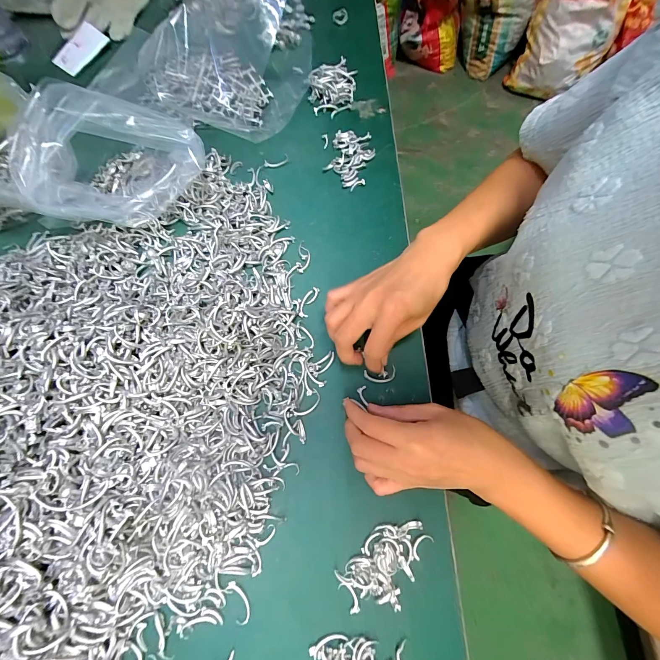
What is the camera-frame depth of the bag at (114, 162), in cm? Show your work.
Edge pixels: (12, 134), (196, 178)
Physical size parallel to the image plane ≈ 19.4 cm
Size in the image = √((196 − 12)² + (178 − 134)²) = 189 px
Focal length ≈ 320 px
Depth = focal length × physical size / size in the image = 320 × 19.4 / 189 = 32.8 cm
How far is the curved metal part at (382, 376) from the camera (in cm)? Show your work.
Edge pixels: (363, 376), (396, 372)
Physical size parallel to the image plane ≈ 3.2 cm
Size in the image = √((396 − 363)² + (376 − 372)²) = 33 px
Depth = focal length × physical size / size in the image = 320 × 3.2 / 33 = 31.0 cm
